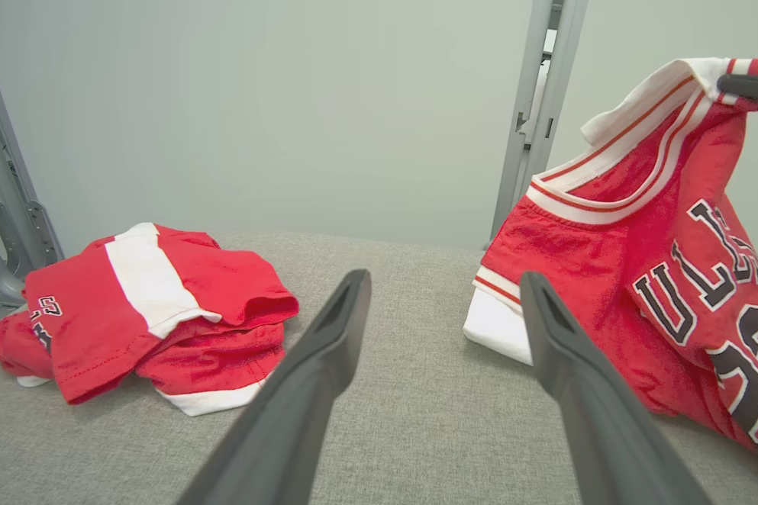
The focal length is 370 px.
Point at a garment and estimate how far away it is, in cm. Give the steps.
Pixel: (163, 307)
Edge pixels: (27, 305), (283, 330)
Apparent size = sqrt((283 - 27)^2 + (330 - 305)^2) = 257 px
Physical size ≈ 17.3 cm
Depth = focal length * physical size / apparent size = 370 * 17.3 / 257 = 24.9 cm
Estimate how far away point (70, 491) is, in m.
0.18
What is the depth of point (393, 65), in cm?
63.8
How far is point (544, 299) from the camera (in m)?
0.10
